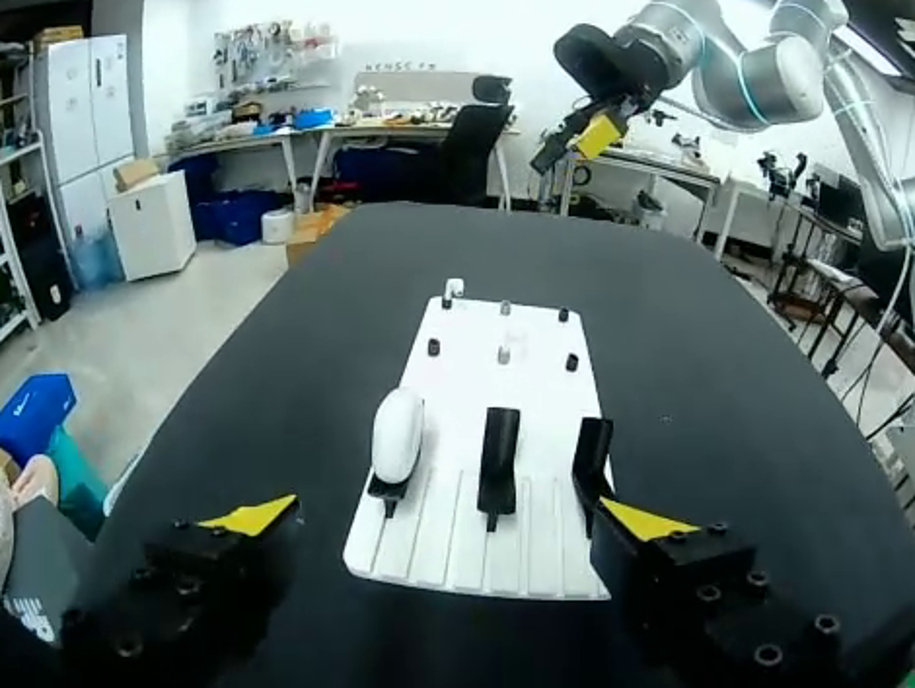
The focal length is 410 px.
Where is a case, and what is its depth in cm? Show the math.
Position in the image: (396, 439)
Edge pixels: (391, 484), (402, 387)
Size in the image = sqrt((402 - 391)^2 + (484 - 387)^2) = 98 px
True size: about 5.5 cm
Distance from the camera = focal length * true size / size in the image = 410 * 5.5 / 98 = 23.0 cm
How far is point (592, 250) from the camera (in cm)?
60.7
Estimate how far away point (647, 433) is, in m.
0.30
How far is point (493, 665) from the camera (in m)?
0.16
